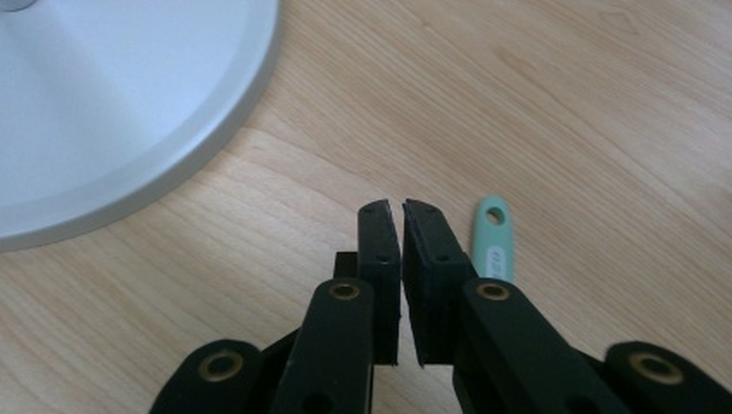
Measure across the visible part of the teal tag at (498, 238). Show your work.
True size ≈ 1.6 cm
Edges: (472, 238), (513, 238)
Apparent size = 513 - 472 = 41 px
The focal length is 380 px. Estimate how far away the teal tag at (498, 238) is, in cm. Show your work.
Depth = focal length * true size / apparent size = 380 * 1.6 / 41 = 14.8 cm
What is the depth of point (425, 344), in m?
0.077
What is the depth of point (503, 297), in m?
0.068
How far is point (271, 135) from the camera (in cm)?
15.4
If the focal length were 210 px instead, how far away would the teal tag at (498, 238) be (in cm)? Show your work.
Depth = focal length * true size / apparent size = 210 * 1.6 / 41 = 8.2 cm
